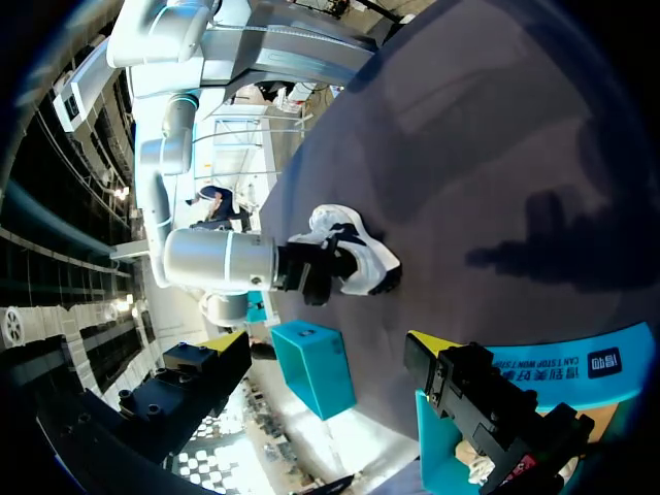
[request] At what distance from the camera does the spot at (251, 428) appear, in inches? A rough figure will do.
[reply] 237 inches
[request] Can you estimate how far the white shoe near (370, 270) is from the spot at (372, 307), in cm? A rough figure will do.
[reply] 14 centimetres
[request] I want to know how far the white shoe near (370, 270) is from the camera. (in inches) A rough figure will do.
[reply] 16 inches
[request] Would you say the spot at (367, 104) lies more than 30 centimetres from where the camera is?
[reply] Yes
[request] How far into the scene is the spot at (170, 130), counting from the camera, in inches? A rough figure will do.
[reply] 18 inches
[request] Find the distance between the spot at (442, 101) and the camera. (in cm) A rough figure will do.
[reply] 26 centimetres
